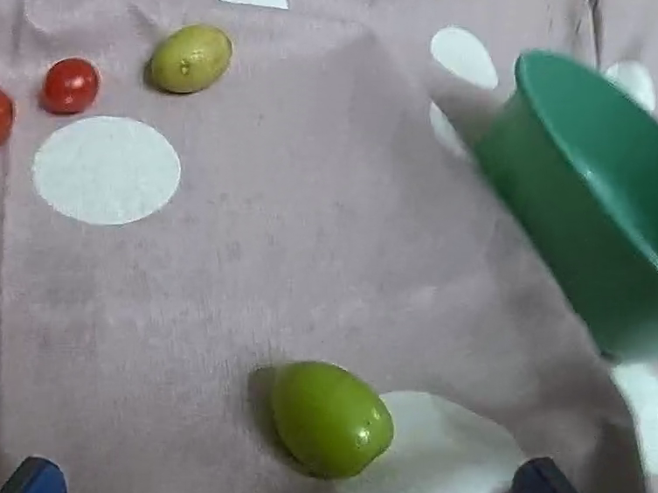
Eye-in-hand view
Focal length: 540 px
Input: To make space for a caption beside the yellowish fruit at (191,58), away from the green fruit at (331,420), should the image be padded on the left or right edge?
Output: left
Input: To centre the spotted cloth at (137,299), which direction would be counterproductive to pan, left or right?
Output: right
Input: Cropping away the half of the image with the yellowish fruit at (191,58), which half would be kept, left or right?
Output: right
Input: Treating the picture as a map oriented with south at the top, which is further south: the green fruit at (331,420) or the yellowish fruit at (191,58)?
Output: the yellowish fruit
